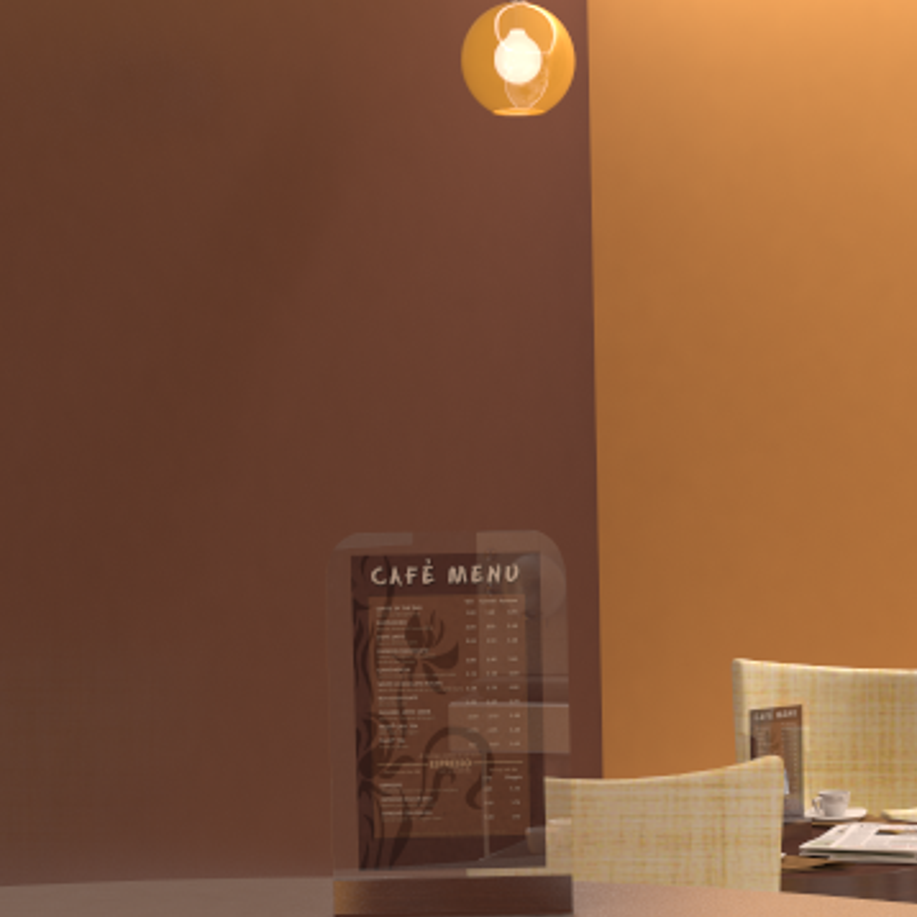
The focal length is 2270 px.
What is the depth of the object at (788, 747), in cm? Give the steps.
Edges: (781, 705), (785, 825)
Actual span ~ 28.4 cm
Span in the image = sqrt((785 - 781)**2 + (825 - 705)**2) = 120 px
Distance = focal length * actual span / span in the image = 2270 * 28.4 / 120 = 537.2 cm
